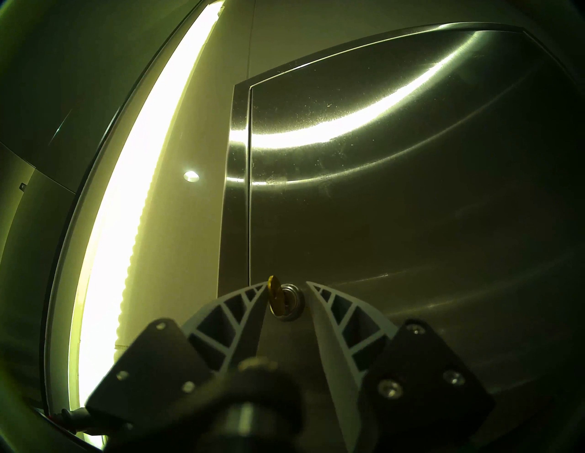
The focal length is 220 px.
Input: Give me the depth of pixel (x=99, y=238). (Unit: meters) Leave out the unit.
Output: 0.209
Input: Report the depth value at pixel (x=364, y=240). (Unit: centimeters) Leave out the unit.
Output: 13.3
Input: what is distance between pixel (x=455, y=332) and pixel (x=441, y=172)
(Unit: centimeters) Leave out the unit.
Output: 9.4
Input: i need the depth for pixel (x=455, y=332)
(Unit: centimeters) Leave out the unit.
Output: 9.5
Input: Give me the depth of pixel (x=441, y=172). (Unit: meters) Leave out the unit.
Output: 0.130
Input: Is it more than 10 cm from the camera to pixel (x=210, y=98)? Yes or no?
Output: Yes
